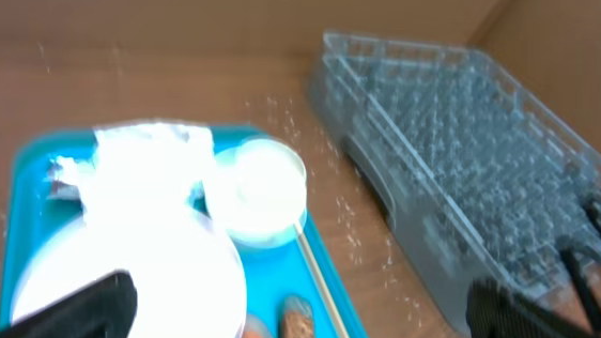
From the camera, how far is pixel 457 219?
0.409 metres

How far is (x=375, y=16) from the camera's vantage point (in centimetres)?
73.3

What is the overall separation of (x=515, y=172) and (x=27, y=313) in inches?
28.42

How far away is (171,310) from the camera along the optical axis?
12.68 inches

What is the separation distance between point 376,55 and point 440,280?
0.434m

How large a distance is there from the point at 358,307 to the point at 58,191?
335mm

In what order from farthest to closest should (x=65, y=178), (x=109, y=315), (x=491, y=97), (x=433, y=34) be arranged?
(x=433, y=34) > (x=491, y=97) > (x=65, y=178) > (x=109, y=315)

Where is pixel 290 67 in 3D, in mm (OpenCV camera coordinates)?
(-20, -197, 677)

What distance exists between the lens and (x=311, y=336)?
0.332m

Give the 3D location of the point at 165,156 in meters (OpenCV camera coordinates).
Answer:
(-0.162, -0.015, 0.417)

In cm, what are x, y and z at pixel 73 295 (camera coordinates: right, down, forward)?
(-4.9, 2.7, 7.4)

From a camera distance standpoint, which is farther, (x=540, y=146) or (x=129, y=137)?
(x=540, y=146)

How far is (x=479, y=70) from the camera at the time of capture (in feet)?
2.758

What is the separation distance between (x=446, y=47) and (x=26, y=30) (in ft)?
2.505

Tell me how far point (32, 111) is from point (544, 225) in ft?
2.517

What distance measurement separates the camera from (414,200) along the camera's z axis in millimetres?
456

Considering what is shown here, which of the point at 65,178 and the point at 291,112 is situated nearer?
the point at 65,178

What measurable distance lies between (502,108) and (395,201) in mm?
480

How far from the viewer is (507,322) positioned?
7.7 centimetres

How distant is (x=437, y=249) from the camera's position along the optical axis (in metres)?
0.430

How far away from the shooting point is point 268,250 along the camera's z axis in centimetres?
40.4

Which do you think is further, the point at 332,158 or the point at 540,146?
the point at 540,146

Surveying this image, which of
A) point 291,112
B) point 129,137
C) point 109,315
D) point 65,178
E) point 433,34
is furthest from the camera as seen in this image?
point 433,34
